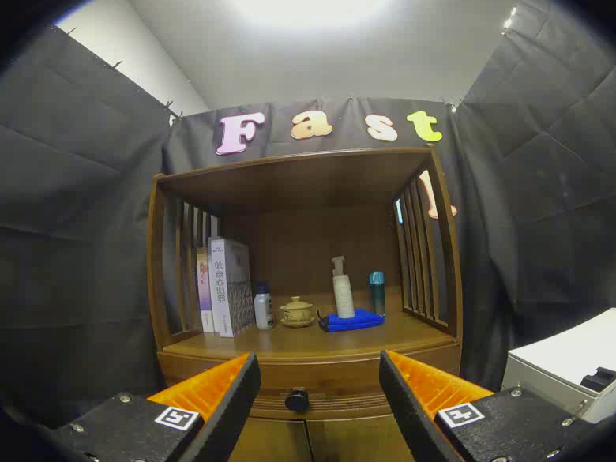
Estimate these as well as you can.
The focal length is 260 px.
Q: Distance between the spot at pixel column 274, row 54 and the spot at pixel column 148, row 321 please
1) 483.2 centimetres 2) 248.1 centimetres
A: 2) 248.1 centimetres
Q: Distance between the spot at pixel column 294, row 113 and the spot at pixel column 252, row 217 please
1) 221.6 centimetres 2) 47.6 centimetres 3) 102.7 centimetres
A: 3) 102.7 centimetres
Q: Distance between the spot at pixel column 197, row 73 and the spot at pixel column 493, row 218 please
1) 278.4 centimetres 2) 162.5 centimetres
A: 1) 278.4 centimetres
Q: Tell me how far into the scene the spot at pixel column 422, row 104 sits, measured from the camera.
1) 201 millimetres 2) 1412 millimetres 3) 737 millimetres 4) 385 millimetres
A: 2) 1412 millimetres
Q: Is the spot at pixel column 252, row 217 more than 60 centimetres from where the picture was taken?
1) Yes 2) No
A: 1) Yes
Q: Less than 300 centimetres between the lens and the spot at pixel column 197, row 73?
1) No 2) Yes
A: 2) Yes
